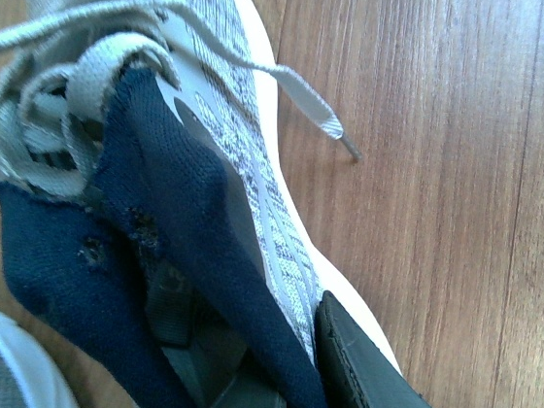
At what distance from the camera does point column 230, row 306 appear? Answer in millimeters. Roughly 66 millimeters
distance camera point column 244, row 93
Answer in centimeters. Roughly 10.3 centimeters
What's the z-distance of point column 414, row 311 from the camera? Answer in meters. Roughly 0.155 meters
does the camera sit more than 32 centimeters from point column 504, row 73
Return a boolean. False
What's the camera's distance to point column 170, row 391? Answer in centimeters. Roughly 7.2 centimeters
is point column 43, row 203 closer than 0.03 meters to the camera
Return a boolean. False
